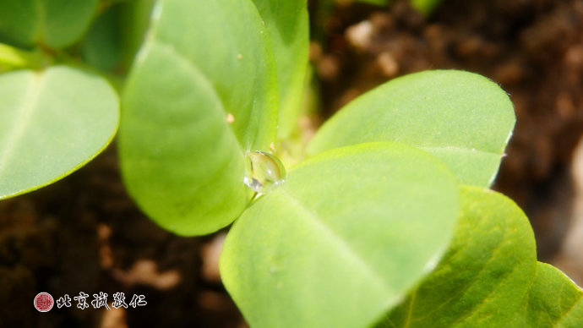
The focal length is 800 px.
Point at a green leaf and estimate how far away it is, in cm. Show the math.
Position in the image: (431, 121)
Opposite edges: (329, 119), (512, 124)
Size in pixels = sqrt((512 - 329)^2 + (124 - 119)^2) = 183 px
Physical size ≈ 1.5 cm
Distance from the camera = focal length * physical size / size in pixels = 800 * 1.5 / 183 = 6.6 cm
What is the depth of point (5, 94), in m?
0.075
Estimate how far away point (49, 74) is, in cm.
7.8
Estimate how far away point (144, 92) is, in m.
0.050
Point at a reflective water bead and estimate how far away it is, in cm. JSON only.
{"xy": [263, 171], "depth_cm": 6.4}
